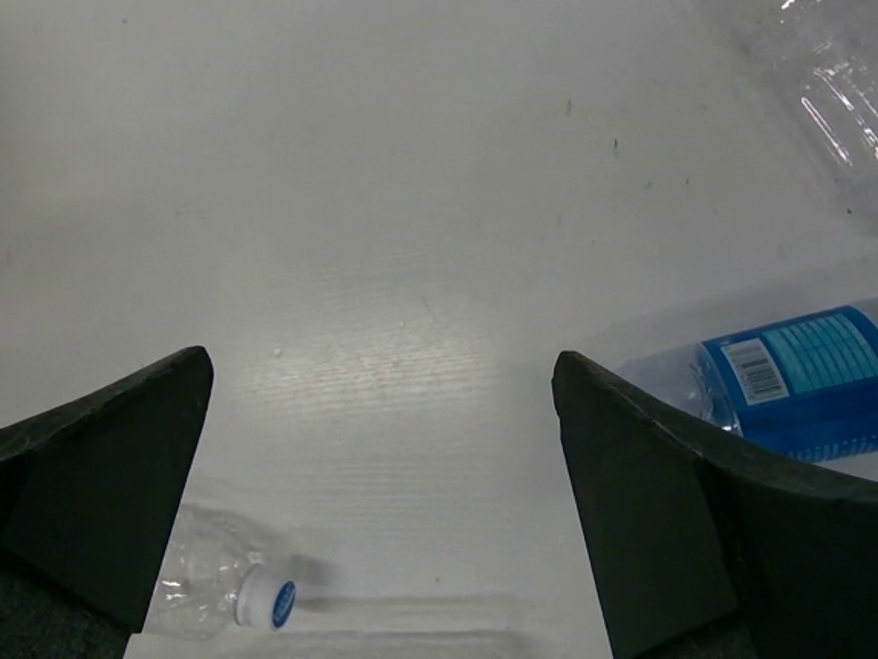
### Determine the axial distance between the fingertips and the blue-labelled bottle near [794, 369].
Approximately 5 cm.

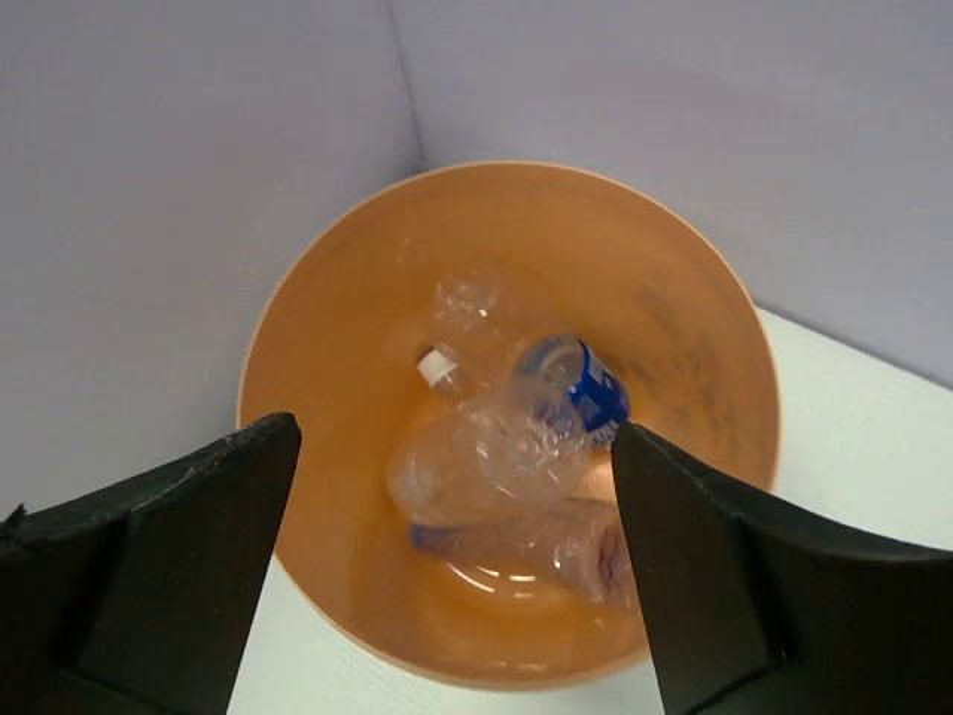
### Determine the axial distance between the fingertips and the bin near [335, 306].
Approximately 14 cm.

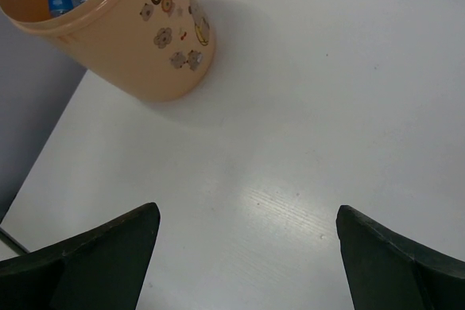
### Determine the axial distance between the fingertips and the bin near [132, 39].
Approximately 32 cm.

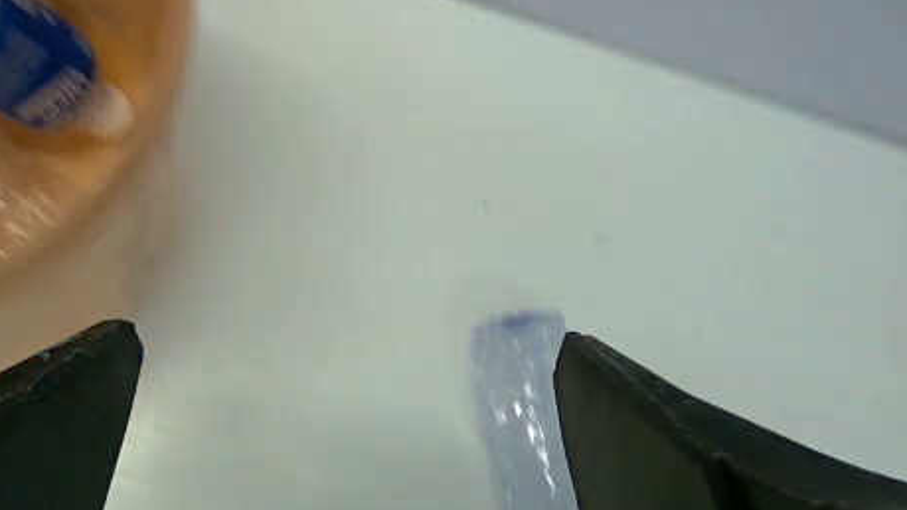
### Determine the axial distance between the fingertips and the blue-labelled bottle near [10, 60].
Approximately 22 cm.

